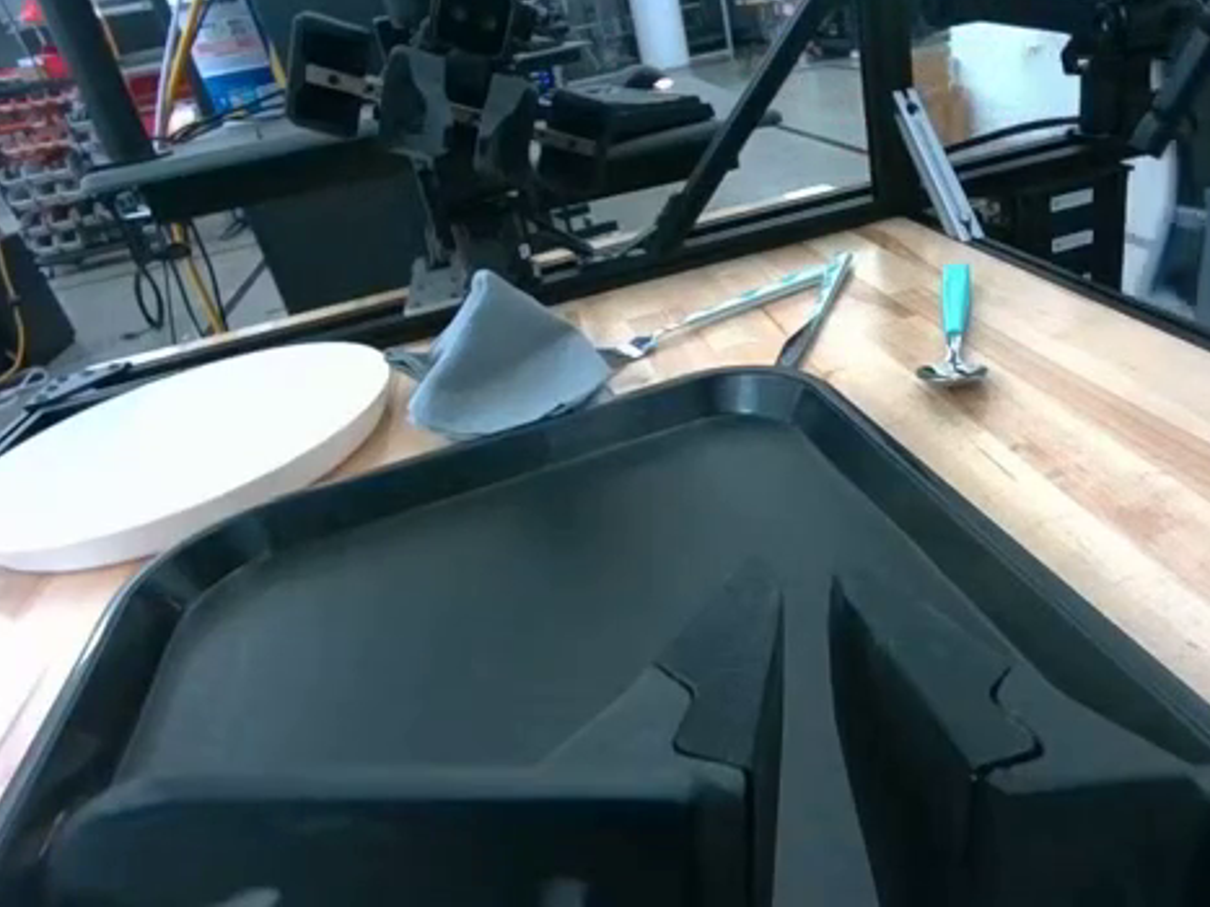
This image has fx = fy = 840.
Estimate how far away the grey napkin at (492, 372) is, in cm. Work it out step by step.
True size ≈ 9.7 cm
Edge pixels: (431, 429), (553, 317)
Apparent size = √((553 - 431)² + (429 - 317)²) = 166 px
Depth = focal length × true size / apparent size = 840 × 9.7 / 166 = 49.1 cm
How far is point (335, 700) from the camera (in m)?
0.32
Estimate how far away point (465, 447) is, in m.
0.45
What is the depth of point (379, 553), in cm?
40.8
